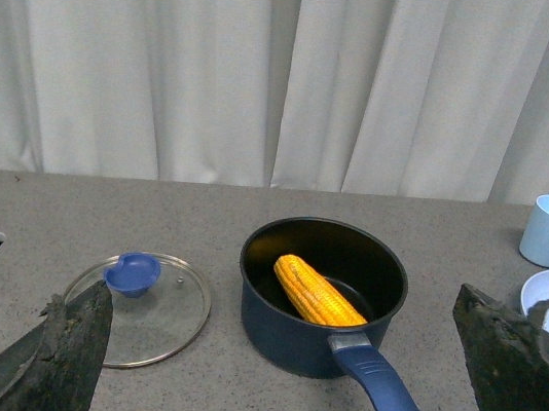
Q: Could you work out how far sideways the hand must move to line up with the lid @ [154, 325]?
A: My estimate is 4.1in to the left.
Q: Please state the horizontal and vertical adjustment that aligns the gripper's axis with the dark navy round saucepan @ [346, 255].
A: Move the gripper 4.6in to the right and 8.2in down.
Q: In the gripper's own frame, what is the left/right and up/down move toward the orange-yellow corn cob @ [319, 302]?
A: To center the orange-yellow corn cob @ [319, 302] on the tool axis, the gripper moves 2.7in to the right and 8.2in down.
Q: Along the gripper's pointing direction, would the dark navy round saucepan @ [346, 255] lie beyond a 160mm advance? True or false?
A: true
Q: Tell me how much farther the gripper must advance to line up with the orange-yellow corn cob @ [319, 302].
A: 9.4in along the approach axis.
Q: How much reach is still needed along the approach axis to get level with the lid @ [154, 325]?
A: The lid @ [154, 325]: 10.1in.
